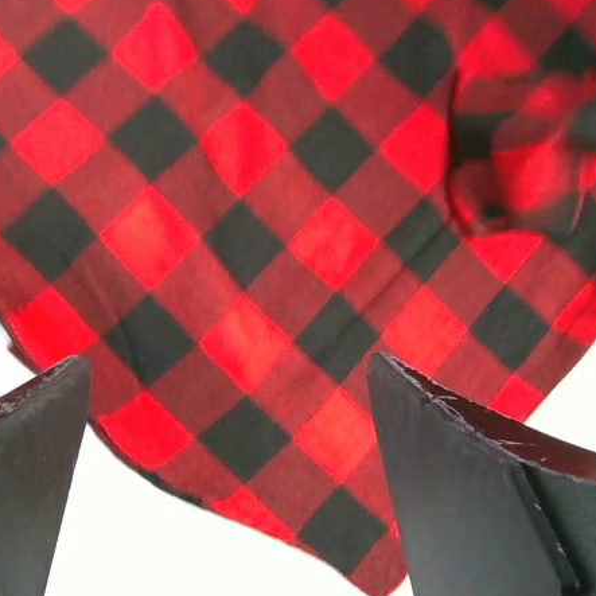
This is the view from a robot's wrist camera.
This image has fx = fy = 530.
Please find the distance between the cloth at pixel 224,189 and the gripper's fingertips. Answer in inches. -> 6.9 inches
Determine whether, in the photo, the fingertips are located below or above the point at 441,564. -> above
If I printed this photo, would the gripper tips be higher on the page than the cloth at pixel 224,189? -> no
